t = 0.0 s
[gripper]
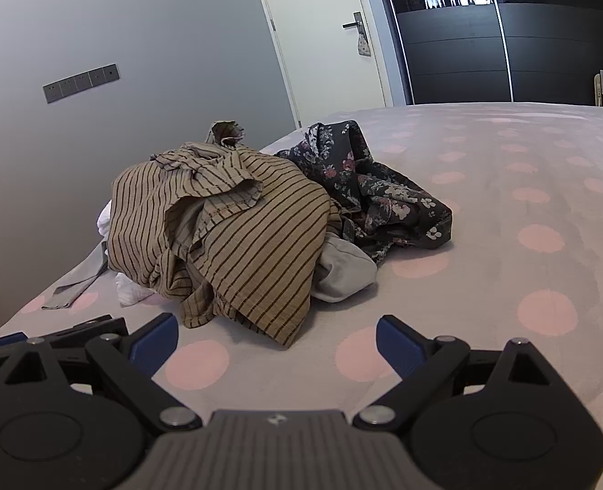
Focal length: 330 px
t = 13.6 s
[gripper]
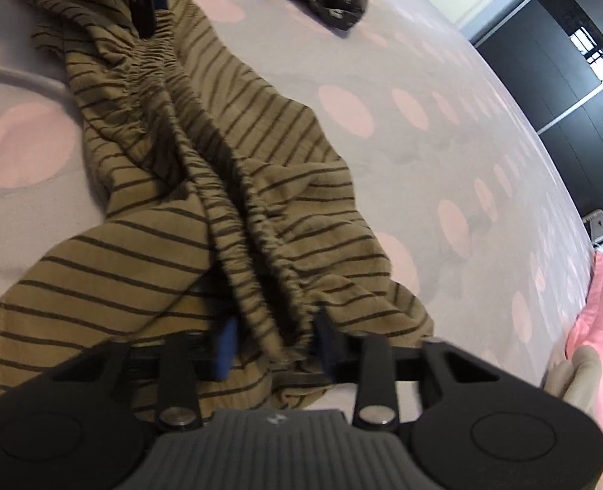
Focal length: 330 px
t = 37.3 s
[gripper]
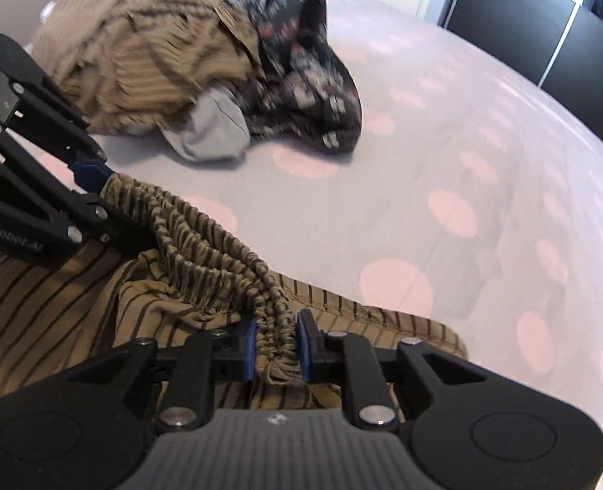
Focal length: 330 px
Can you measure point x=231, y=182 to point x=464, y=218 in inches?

About 9.9 in

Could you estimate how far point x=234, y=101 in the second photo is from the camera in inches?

About 7.6 in

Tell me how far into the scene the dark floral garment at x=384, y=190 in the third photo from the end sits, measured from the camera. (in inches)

About 16.4 in

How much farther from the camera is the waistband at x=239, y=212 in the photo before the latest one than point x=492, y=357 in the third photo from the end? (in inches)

2.2 in

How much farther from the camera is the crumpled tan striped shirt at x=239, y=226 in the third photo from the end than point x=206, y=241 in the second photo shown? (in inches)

8.7 in

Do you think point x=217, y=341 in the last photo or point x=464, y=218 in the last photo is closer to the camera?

Point x=217, y=341 in the last photo

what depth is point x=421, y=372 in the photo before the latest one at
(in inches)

About 3.2 in

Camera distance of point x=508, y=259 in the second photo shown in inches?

About 16.1 in

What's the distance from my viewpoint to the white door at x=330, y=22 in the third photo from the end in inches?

About 84.3 in

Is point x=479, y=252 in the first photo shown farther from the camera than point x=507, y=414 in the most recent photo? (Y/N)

Y

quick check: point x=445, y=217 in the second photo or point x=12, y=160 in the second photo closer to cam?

Point x=12, y=160 in the second photo

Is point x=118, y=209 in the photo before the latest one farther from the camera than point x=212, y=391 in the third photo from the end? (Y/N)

N

